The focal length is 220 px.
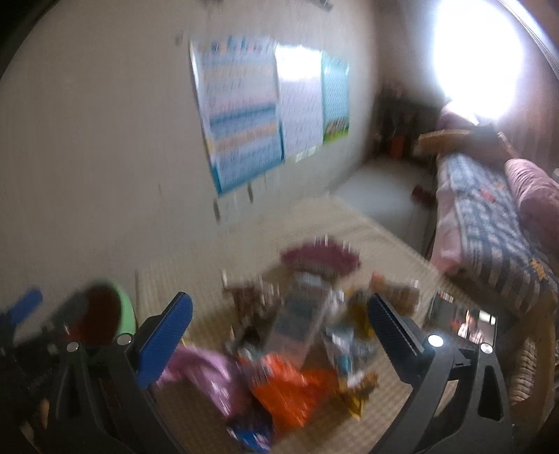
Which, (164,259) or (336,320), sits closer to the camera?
(336,320)

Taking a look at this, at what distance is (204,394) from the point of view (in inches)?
8.70

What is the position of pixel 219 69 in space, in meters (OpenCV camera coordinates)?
(-0.201, -0.552, 0.534)

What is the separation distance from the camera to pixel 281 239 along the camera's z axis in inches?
18.17

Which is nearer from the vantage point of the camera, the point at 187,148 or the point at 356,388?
the point at 356,388

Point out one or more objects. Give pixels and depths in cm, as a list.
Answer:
- orange wrapper (297,388): 18.8 cm

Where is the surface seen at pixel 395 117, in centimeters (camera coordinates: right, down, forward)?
(125.7, -128.9, 184.0)

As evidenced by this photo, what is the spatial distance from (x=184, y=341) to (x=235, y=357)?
10.7 centimetres

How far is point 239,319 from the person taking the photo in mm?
320

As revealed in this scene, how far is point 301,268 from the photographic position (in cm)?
37.0

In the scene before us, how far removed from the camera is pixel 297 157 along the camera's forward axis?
1.057 meters

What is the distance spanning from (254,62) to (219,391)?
36.75 inches

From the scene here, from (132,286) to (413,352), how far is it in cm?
75.7

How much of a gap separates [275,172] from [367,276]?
0.722 m

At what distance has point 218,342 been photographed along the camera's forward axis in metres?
0.287

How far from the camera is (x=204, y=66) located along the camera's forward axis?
0.489m

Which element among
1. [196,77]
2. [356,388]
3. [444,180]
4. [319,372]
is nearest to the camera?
[356,388]

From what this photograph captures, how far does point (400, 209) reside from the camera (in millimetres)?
1308
